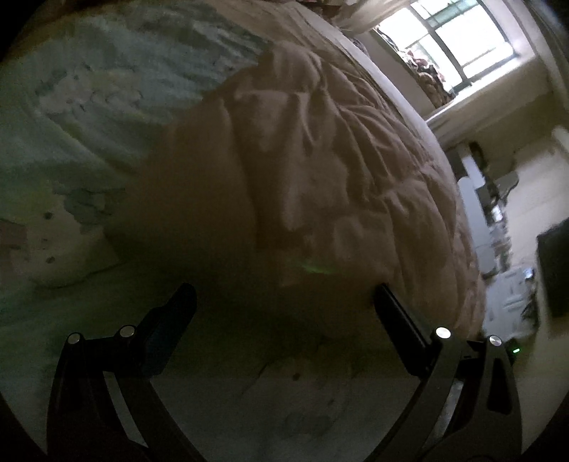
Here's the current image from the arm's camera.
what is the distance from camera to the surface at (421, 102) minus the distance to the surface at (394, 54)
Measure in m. 0.26 m
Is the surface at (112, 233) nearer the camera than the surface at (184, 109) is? Yes
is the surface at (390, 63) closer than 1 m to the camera No
